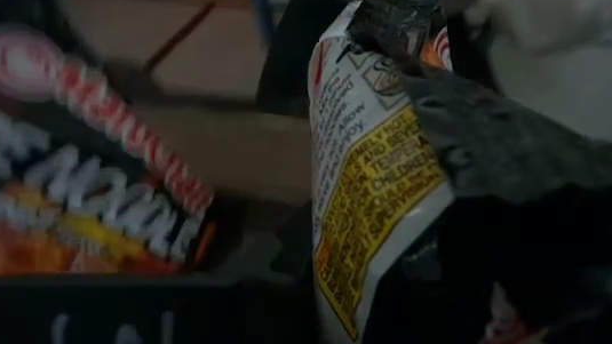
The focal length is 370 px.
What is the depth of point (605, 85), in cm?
177.5
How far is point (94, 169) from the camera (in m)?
0.132
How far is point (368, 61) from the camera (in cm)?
7.8
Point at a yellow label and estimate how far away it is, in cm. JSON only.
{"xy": [390, 173], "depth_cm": 6.2}
